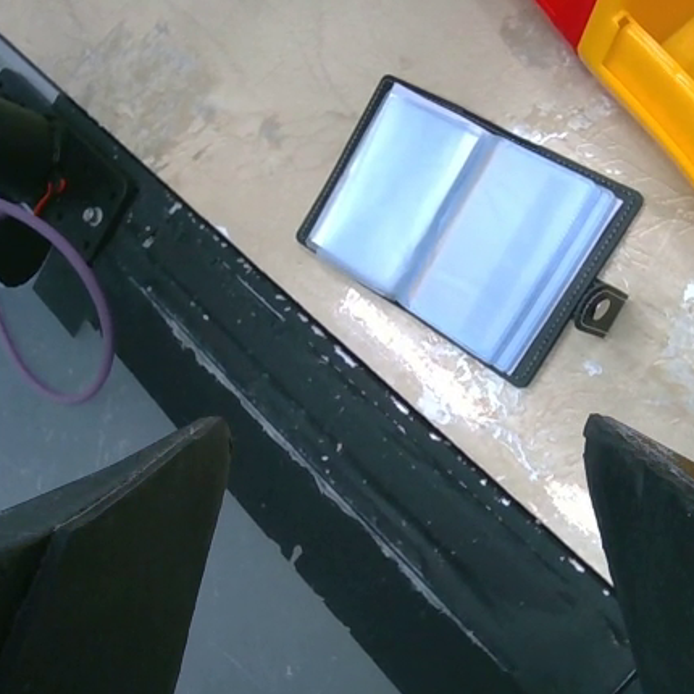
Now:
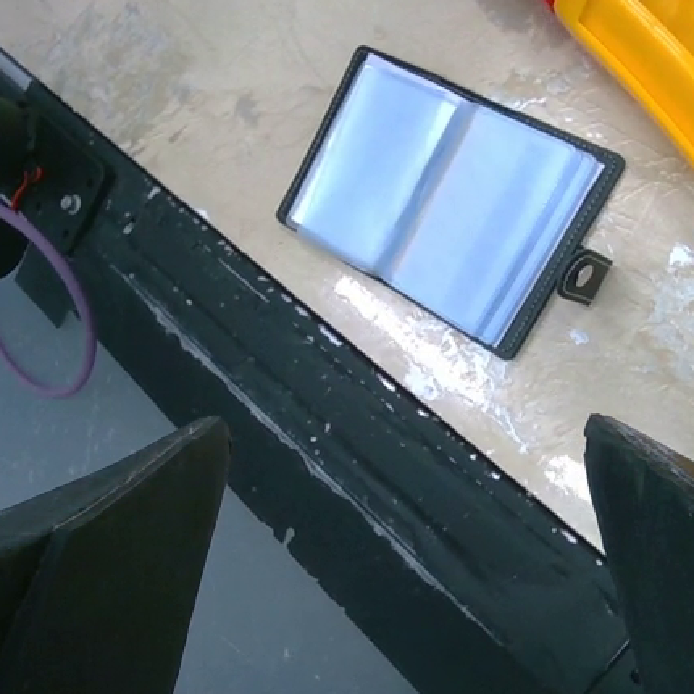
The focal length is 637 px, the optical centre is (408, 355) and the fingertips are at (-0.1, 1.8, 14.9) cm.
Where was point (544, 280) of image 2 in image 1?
[560, 310]
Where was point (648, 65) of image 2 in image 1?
[669, 108]
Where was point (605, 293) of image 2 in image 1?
[620, 326]
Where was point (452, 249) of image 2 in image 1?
[470, 277]
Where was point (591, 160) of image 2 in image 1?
[610, 196]
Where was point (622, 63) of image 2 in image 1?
[642, 105]
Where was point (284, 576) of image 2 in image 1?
[290, 594]
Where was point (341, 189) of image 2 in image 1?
[362, 214]
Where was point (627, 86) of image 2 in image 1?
[646, 126]
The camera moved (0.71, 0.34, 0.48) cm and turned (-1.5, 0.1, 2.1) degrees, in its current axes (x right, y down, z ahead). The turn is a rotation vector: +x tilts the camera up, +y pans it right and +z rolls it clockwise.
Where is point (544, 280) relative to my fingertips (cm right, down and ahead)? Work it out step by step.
In image 1: (560, 310)
Lens distortion: small
With the camera's turn undone = (560, 310) rotated by (1.5, -0.1, -2.1) degrees = (557, 288)
Shift in x = 557 - 544 = 13 px
Pixels from centre = 557 - 408 = 149 px
Depth = (focal length * move right - pixels from centre * move ahead) / shift = (637 * 0.71 - 149 * 0.48) / 13 = (452.27 - 71.52) / 13 = 380.75 / 13 = 29.3 cm
Right of the camera = (x - centre x) * depth / focal length = (544 - 408) * 29.3 / 637 = 6.3 cm
Down from the camera = (y - centre y) * depth / focal length = (280 - 355) * 29.3 / 637 = -3.4 cm
Offset = (right, down, depth) - fingertips = (6.3, -3.4, 29.3) - (-0.1, 1.8, 14.9) = (6.4, -5.2, 14.4) cm
Is that point where the fingertips would close? no
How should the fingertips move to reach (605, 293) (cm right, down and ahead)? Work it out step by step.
In image 1: (620, 326)
Lens distortion: small
With the camera's turn undone = (620, 326) rotated by (1.5, -0.1, -2.1) degrees = (618, 302)
Shift in x = 618 - 605 = 13 px
Pixels from centre = 618 - 408 = 210 px
Depth = (focal length * move right - pixels from centre * move ahead) / shift = (637 * 0.71 - 210 * 0.48) / 13 = (452.27 - 100.8) / 13 = 351.47 / 13 = 27.0 cm
Right of the camera = (x - centre x) * depth / focal length = (605 - 408) * 27.0 / 637 = 8.4 cm
Down from the camera = (y - centre y) * depth / focal length = (293 - 355) * 27.0 / 637 = -2.6 cm
Offset = (right, down, depth) - fingertips = (8.4, -2.6, 27.0) - (-0.1, 1.8, 14.9) = (8.5, -4.4, 12.1) cm
Is that point where the fingertips would close? no
